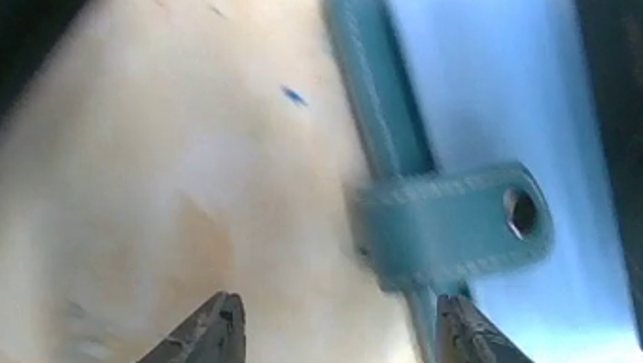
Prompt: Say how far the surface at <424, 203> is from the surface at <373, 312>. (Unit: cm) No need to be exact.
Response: 3 cm

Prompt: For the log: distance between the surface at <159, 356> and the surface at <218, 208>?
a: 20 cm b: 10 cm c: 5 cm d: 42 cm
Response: c

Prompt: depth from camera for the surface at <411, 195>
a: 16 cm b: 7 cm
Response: a

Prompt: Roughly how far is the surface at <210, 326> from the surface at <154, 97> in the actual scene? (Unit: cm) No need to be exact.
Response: 5 cm

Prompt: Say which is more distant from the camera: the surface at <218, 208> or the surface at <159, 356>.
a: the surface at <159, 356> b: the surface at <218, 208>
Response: b

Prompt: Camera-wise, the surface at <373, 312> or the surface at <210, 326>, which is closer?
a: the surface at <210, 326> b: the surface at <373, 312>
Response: a

